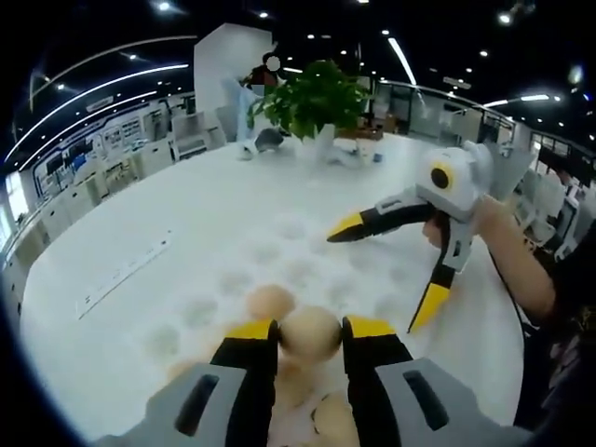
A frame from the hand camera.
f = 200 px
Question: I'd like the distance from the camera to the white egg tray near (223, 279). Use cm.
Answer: ~19.6 cm

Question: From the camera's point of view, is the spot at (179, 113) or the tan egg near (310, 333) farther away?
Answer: the spot at (179, 113)

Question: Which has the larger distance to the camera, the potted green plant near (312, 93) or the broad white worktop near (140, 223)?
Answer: the potted green plant

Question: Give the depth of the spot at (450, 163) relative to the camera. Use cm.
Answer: ~14.1 cm

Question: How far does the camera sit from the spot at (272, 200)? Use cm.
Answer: ~39.8 cm

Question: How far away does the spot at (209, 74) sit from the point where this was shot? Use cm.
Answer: ~218.0 cm

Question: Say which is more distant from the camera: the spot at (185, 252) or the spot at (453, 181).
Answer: the spot at (185, 252)

